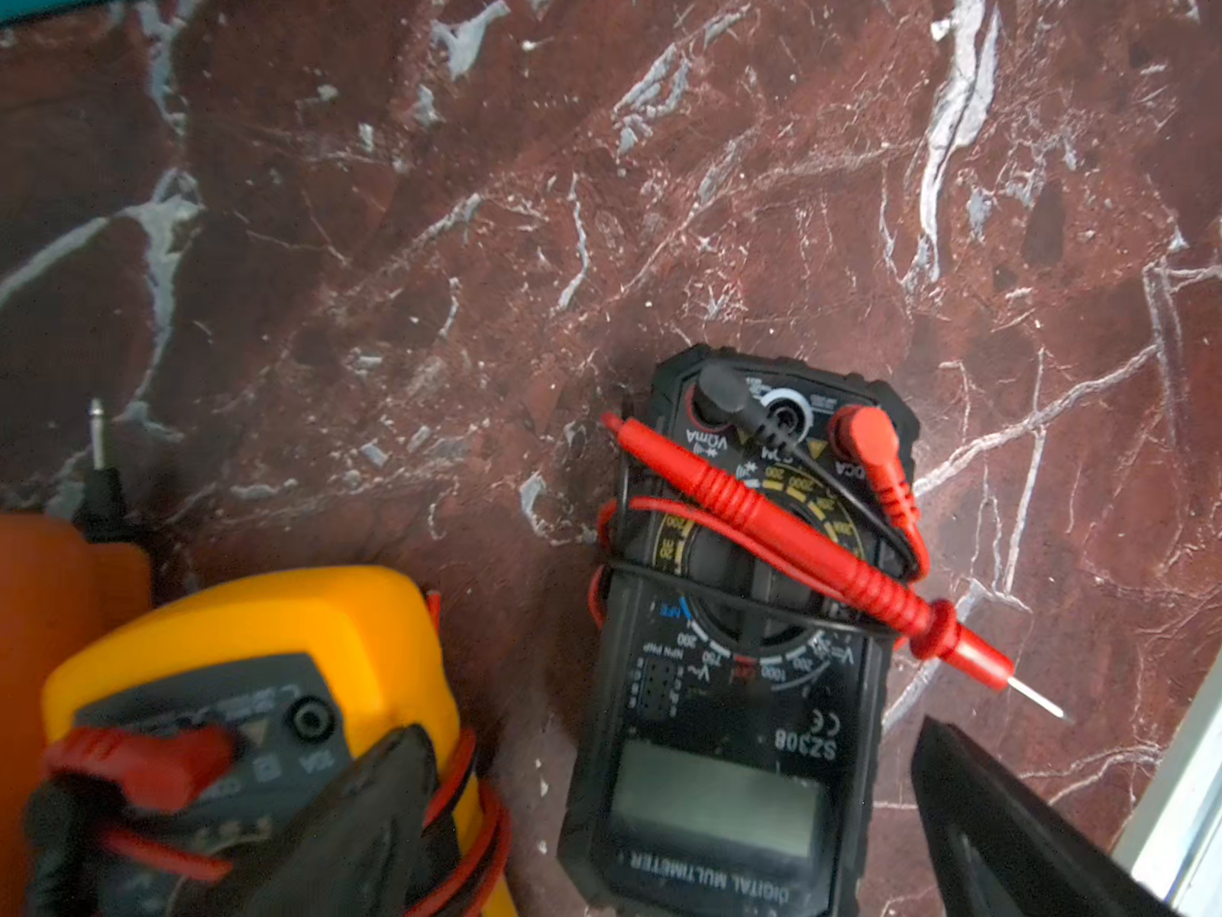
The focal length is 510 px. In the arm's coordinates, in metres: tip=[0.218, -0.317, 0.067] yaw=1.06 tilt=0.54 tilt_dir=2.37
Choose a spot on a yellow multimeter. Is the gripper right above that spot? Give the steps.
Yellow multimeter: at (302, 657)
Spot straight below the gripper: (660, 710)
Error right in the image ≈ -0.067 m
Error up in the image ≈ 0.016 m
Image right, in the arm's axes = (cos(yaw), sin(yaw)) = (cos(1.06), sin(1.06)) = (0.489, 0.872)
Image up, in the arm's axes = (-sin(yaw), cos(yaw)) = (-0.872, 0.489)
Move = error right × image right + error up × image up = -0.067 × (0.489, 0.872) + 0.016 × (-0.872, 0.489) = (-0.047, -0.051) m
Target = tip + move = (0.218, -0.317) + (-0.047, -0.051) = (0.171, -0.368) m
Length of the move = √((-0.047)² + (-0.051)²) = 0.069 m
Lined up (within 0.02 m)? 0.069 ≥ 0.02, so no
